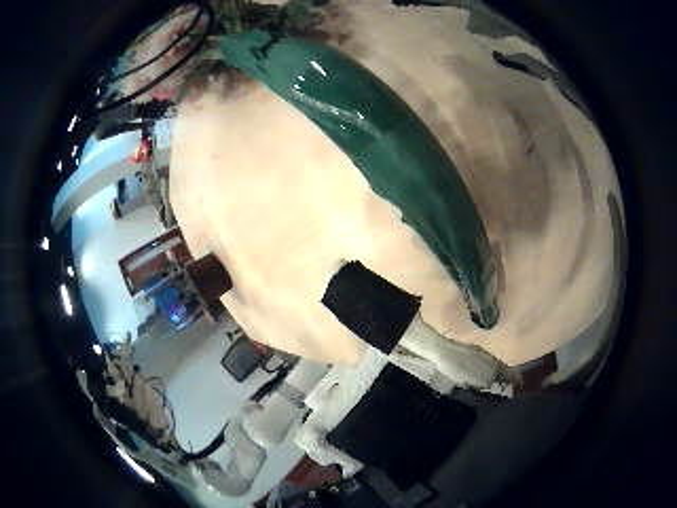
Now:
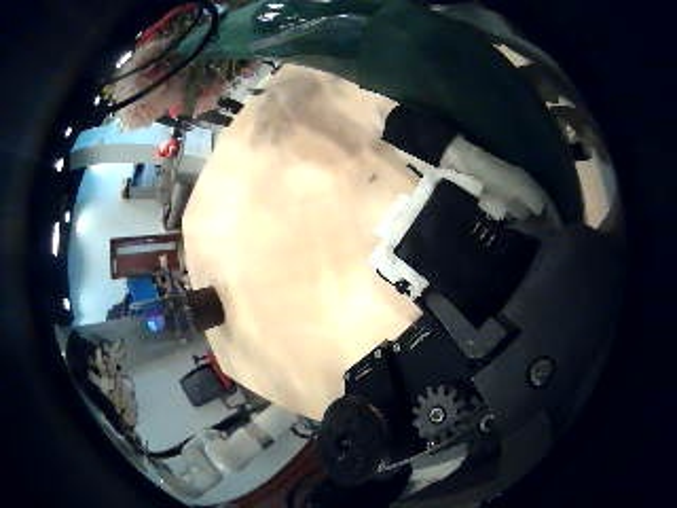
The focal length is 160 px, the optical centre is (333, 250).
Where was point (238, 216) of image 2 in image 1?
[211, 162]
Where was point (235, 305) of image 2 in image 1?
[237, 265]
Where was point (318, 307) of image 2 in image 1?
[315, 224]
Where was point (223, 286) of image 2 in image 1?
[222, 250]
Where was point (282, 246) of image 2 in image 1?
[258, 165]
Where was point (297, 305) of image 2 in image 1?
[291, 231]
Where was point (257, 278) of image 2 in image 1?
[244, 218]
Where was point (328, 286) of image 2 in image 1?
[321, 188]
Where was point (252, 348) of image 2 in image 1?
[265, 303]
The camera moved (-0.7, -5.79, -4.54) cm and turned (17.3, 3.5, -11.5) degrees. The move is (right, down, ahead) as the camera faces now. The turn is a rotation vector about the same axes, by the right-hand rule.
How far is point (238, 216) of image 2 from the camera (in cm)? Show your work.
In image 1: (211, 162)
Lens distortion: too large to triangulate
Depth by eye ≈ 28.3 cm
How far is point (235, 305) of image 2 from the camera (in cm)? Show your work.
In image 1: (237, 265)
Lens distortion: too large to triangulate
Depth by eye ≈ 32.2 cm
